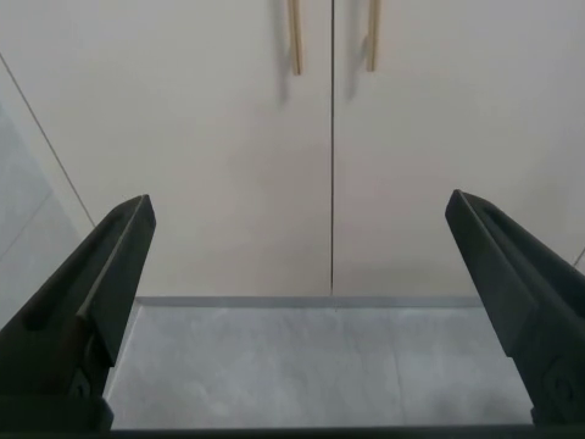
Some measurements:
[request] At what distance from the camera does the double cabinet doors @ column 332, row 145 appear? (in centimeters) Reply in plain English.
[reply] 52.3 cm.
[request] Distance, point column 94, row 153 to the double cabinet doors @ column 332, row 145? (in centimeters) Reply in plain English.
[reply] About 32.4 cm apart.
[request] Given point column 154, row 150 and point column 150, row 64, return the one farther from the camera. Reply in plain English.
[reply] It's point column 154, row 150.
